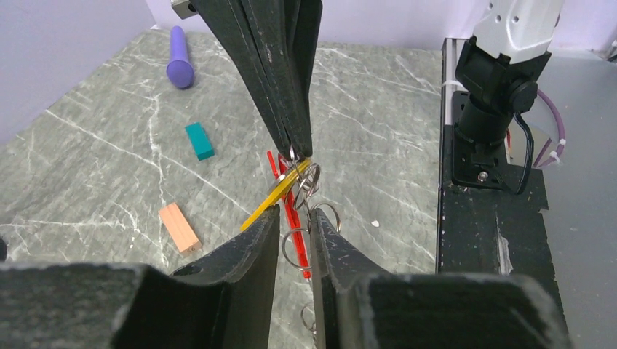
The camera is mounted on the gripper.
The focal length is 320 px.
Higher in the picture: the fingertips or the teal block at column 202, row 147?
the teal block at column 202, row 147
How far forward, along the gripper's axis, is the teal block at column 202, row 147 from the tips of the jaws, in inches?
10.0 inches
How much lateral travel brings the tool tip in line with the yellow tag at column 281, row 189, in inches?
left 0.2 inches
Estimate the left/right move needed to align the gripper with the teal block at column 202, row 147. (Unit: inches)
left 6.2 inches
